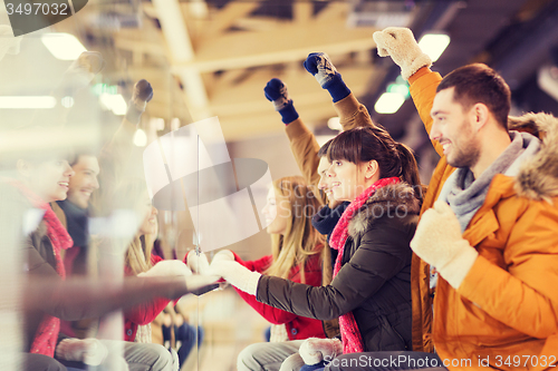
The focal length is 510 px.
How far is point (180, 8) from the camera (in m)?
2.53
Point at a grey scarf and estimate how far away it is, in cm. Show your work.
Location: (478, 188)
Edges: (451, 207), (535, 137)
Apparent size = sqrt((535 - 451)^2 + (207 - 137)^2) = 109 px
Actual size: about 30.3 cm
Distance from the camera = focal length * actual size / apparent size = 510 * 30.3 / 109 = 141.8 cm
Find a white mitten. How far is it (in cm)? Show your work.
Location: (443, 244)
Edges: (427, 210), (461, 282)
Apparent size = sqrt((461 - 427)^2 + (282 - 210)^2) = 80 px
Actual size: about 21.1 cm
Distance from the camera = focal length * actual size / apparent size = 510 * 21.1 / 80 = 134.5 cm
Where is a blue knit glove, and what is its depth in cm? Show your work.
Location: (326, 75)
Edges: (309, 54), (344, 97)
Apparent size = sqrt((344 - 309)^2 + (97 - 54)^2) = 55 px
Actual size: about 22.5 cm
Distance from the camera = focal length * actual size / apparent size = 510 * 22.5 / 55 = 208.6 cm
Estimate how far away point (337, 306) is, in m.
1.60
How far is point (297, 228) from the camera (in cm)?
229.6
